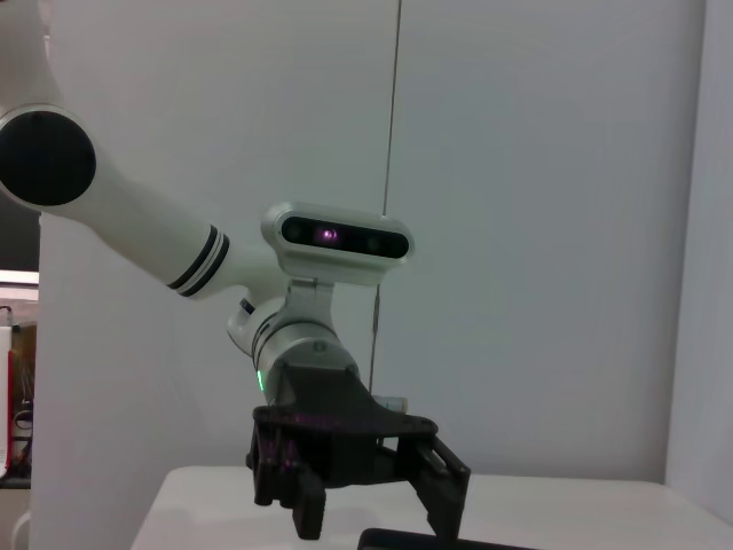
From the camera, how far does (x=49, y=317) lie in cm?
74.8

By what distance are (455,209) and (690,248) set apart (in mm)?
277

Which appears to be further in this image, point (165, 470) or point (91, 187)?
point (165, 470)

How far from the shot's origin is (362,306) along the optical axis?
30.95 inches

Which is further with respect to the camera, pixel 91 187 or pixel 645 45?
pixel 645 45

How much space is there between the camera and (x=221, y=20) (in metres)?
0.74

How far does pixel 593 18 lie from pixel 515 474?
1.746 ft

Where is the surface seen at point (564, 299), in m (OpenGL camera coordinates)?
(0.223, -0.026, -0.818)

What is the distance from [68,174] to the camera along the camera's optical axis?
39.6cm

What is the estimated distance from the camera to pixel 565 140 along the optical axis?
2.623ft

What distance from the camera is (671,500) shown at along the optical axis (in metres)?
0.77

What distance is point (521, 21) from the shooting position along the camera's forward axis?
780 mm

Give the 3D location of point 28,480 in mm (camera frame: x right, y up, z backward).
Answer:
(-837, -491, -1692)

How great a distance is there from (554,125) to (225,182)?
0.38m

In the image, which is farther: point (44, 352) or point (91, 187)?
point (44, 352)

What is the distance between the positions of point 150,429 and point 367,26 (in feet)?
1.64

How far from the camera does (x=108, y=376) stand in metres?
0.76

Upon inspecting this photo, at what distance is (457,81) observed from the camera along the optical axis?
776 mm

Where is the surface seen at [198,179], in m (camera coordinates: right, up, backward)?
(-0.189, 0.106, -0.749)

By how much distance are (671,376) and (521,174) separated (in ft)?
1.00

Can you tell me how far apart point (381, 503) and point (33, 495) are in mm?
388
